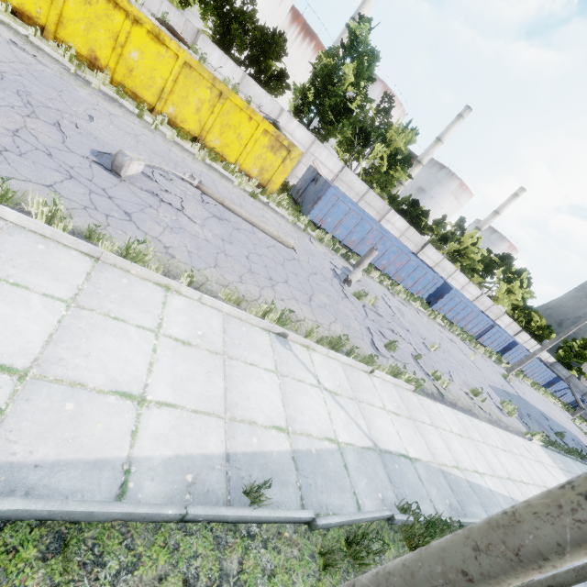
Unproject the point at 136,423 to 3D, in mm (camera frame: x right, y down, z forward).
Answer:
(-1548, 1277, 2889)

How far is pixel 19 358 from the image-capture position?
2652mm

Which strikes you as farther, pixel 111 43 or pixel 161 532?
pixel 111 43

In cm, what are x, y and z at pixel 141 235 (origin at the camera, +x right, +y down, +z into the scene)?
(-272, -104, 527)

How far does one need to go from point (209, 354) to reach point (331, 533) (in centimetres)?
264

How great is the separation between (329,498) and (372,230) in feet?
51.5

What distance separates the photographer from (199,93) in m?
11.7

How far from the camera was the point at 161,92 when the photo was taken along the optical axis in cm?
1141

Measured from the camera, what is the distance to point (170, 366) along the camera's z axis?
3.62m

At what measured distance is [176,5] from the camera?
16469mm

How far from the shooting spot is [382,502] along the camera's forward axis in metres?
4.29

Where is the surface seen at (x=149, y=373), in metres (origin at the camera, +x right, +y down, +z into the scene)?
(-1.66, 0.92, 3.37)

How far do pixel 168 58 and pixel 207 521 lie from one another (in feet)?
46.4

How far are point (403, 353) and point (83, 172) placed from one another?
10.0 metres

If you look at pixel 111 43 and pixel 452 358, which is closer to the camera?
pixel 111 43

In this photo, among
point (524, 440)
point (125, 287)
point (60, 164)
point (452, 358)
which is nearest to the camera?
point (125, 287)

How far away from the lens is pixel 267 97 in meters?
18.4

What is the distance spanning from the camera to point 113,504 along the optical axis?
2.22 metres

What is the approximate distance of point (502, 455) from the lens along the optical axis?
911 centimetres

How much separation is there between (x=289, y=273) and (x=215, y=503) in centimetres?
645

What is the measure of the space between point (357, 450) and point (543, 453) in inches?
526

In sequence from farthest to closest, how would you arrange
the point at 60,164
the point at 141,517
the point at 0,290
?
the point at 60,164
the point at 0,290
the point at 141,517

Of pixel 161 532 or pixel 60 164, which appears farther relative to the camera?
pixel 60 164
